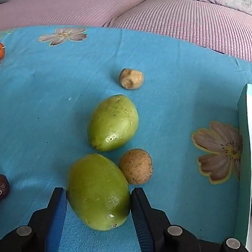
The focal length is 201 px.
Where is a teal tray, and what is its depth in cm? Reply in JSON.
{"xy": [247, 146], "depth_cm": 12.0}
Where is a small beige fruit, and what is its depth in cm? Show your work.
Pixel: (130, 78)
Edge pixels: (118, 77), (143, 82)
Apparent size = sqrt((143 - 118)^2 + (82 - 77)^2) = 25 px
Physical size ≈ 2.7 cm
Distance from the camera = focal length * physical size / apparent size = 201 * 2.7 / 25 = 21.7 cm
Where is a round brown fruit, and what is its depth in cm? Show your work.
Pixel: (135, 166)
Edge pixels: (127, 150), (147, 181)
Apparent size = sqrt((147 - 127)^2 + (181 - 150)^2) = 37 px
Physical size ≈ 2.5 cm
Distance from the camera = focal length * physical size / apparent size = 201 * 2.5 / 37 = 13.6 cm
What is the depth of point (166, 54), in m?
0.248
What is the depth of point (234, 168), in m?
0.139
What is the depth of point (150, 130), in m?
0.172
